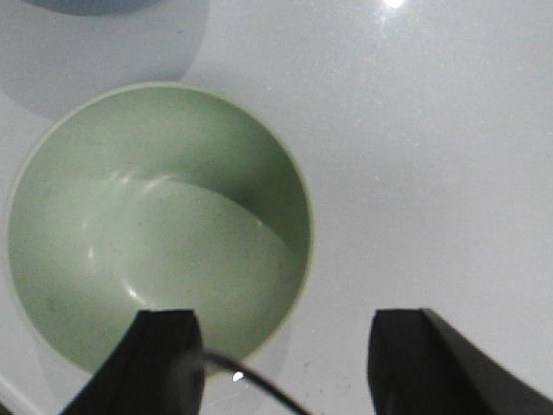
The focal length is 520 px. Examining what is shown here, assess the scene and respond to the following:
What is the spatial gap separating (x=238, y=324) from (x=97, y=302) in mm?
71

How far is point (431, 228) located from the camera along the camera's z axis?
27.3cm

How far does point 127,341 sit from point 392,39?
241mm

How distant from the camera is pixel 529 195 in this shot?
273mm

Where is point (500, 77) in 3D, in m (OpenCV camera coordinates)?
(0.119, -0.069, 0.281)

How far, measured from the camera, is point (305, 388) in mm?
265

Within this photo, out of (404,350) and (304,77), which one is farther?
(304,77)

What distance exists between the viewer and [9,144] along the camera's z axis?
289 mm

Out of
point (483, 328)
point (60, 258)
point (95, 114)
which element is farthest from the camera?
point (483, 328)

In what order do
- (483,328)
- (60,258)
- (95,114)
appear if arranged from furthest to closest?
1. (483,328)
2. (60,258)
3. (95,114)

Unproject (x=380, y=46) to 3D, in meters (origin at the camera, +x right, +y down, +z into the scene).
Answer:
(0.057, -0.088, 0.287)

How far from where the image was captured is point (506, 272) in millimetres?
268

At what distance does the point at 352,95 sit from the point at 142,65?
0.385ft

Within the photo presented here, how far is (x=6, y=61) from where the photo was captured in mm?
295

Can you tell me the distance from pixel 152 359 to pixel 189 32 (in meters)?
0.238

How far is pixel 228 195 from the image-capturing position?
0.267 meters

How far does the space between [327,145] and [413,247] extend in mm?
70

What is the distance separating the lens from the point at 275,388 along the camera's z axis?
26.6 centimetres

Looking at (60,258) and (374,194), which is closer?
(60,258)

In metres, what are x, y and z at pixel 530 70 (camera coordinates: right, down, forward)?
(0.135, -0.073, 0.281)

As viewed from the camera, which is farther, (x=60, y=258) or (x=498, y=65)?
(x=498, y=65)

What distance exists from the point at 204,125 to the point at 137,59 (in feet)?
0.272

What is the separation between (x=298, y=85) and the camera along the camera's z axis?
28.6cm
